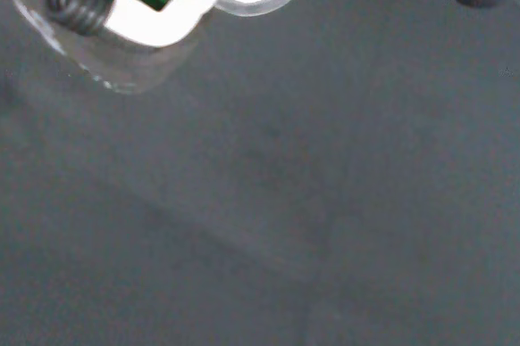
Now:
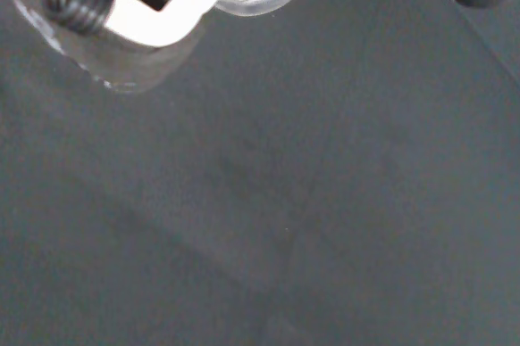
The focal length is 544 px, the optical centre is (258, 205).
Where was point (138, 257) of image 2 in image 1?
[170, 254]
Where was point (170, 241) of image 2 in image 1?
[200, 236]
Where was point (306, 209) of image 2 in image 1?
[338, 192]
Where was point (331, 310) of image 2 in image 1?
[377, 294]
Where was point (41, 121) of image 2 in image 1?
[59, 128]
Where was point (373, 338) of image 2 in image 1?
[426, 320]
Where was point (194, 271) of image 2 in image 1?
[228, 264]
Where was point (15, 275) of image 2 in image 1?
[47, 281]
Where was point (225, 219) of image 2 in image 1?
[255, 210]
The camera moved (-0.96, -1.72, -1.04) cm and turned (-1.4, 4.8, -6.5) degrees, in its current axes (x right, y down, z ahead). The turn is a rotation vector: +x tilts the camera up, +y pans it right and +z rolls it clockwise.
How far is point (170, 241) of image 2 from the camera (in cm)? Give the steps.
Same point in image 1: (200, 236)
Lens distortion: small
With the camera's turn undone = (200, 236) rotated by (1.4, -4.8, 6.5) degrees = (151, 214)
Parallax in y = 214 - 241 = -27 px
Pixels from centre = 214 - 205 = 9 px
Depth = (focal length * move down - pixels from centre * move ahead) / parallax = (544 * (-1.72) - 9 * (-1.04)) / (-27) = (-935.68 - (-9.36)) / (-27) = -926.32 / (-27) = 34.3 cm
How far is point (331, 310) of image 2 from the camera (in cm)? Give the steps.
Same point in image 1: (377, 294)
Lens distortion: small
With the camera's turn undone = (377, 294) rotated by (1.4, -4.8, 6.5) degrees = (320, 289)
Parallax in y = 289 - 310 = -21 px
Pixels from centre = 289 - 205 = 84 px
Depth = (focal length * move down - pixels from centre * move ahead) / parallax = (544 * (-1.72) - 84 * (-1.04)) / (-21) = (-935.68 - (-87.36)) / (-21) = -848.32 / (-21) = 40.4 cm
